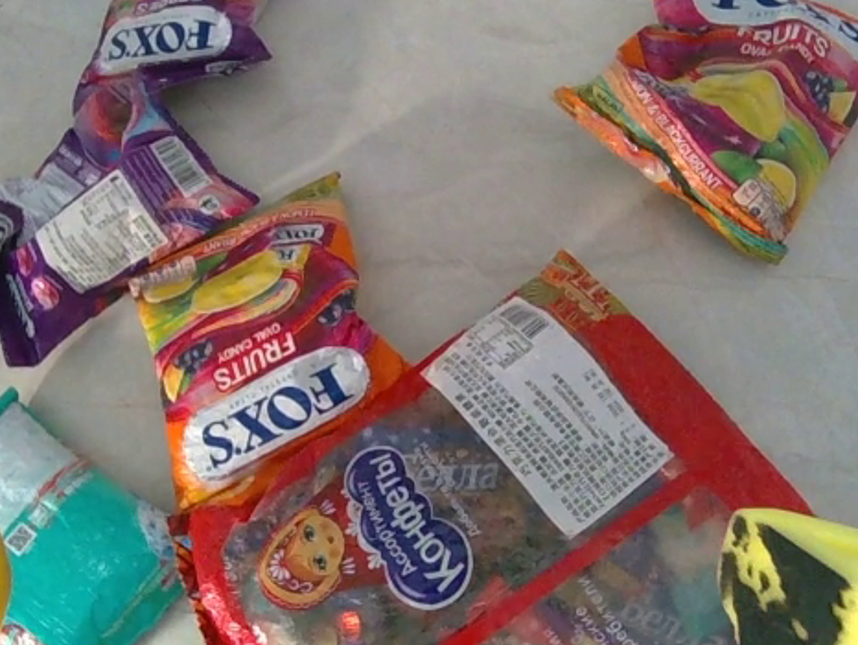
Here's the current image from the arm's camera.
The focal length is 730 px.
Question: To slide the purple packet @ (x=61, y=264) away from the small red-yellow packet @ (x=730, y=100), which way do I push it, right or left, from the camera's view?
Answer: Left

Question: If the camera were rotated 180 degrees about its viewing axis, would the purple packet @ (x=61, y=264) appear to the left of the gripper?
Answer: No

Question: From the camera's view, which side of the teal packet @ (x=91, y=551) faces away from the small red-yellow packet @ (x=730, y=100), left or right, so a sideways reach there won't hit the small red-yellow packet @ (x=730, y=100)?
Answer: Left

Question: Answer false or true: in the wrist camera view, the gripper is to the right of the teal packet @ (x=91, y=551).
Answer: True

